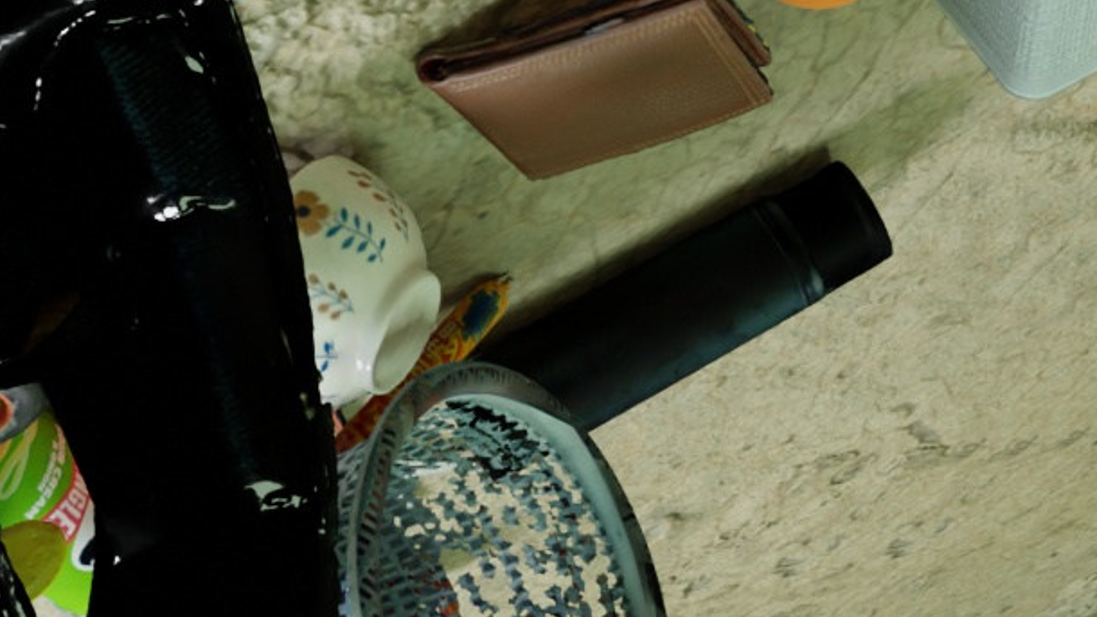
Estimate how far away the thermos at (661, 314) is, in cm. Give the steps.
Edges: (537, 384), (871, 199)
Actual span across the line of sight: about 20.6 cm
Apparent span = sqrt((871 - 537)^2 + (384 - 199)^2) = 382 px
Focal length: about 1650 px
Depth = focal length * actual span / apparent span = 1650 * 20.6 / 382 = 89.0 cm
